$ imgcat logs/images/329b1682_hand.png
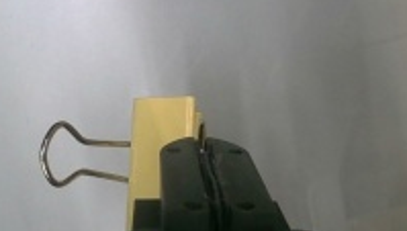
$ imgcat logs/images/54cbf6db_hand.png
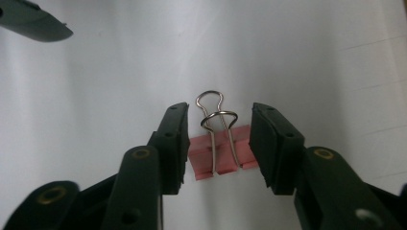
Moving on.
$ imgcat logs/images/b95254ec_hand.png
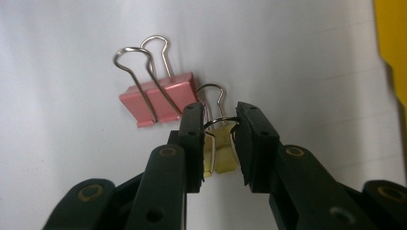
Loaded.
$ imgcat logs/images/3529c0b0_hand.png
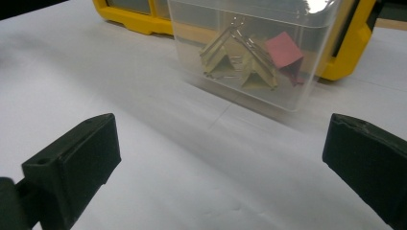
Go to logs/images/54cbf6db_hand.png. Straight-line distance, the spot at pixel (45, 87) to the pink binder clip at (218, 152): 126 mm.
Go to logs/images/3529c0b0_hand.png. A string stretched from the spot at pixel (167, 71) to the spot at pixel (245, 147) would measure 136 mm.
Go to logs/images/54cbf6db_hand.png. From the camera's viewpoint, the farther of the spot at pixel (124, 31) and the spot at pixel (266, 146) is the spot at pixel (124, 31).
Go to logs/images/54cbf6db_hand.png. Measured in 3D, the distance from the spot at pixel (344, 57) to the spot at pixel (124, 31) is 153 mm.
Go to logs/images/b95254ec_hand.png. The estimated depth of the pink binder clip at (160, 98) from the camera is 118 mm.
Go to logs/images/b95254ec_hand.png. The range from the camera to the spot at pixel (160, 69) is 136 mm.
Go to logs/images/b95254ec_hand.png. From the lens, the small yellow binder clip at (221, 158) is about 113 mm away.
